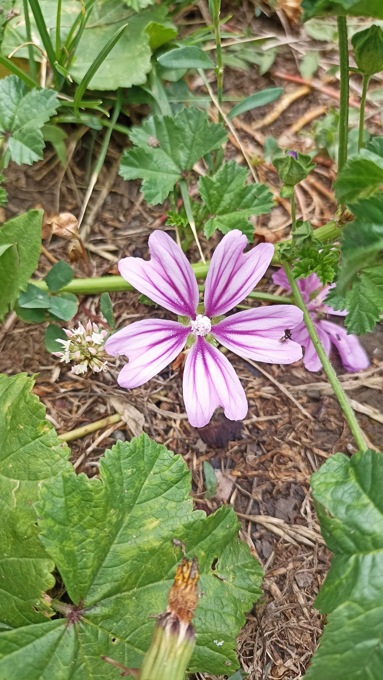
The green seed pod near <292, 167> and the blade of grass near <98, 165>: which is further from the camera? -> the blade of grass
Tell me whether the flower stem near <326, 363> is closer to the camera than the spot at <58, 399>. Reply YES or NO. -> YES
Give me the range from the camera to the three-lobed leaf near <169, 150>. Use centimetres. -> about 17.5 cm
Taking depth into account, what's the distance between the green seed pod near <292, 167> and the blade of grass near <98, 165>? Use centimetres. -> about 6.5 cm
Where along the depth axis is the spot at <122, 99>, counting from the camera? Use centimetres. -> about 19.3 cm
Depth to the spot at <159, 179>, please. Use centimetres. -> about 17.4 cm
Quick one: depth of the spot at <109, 231>? Use centimetres. -> about 19.7 cm
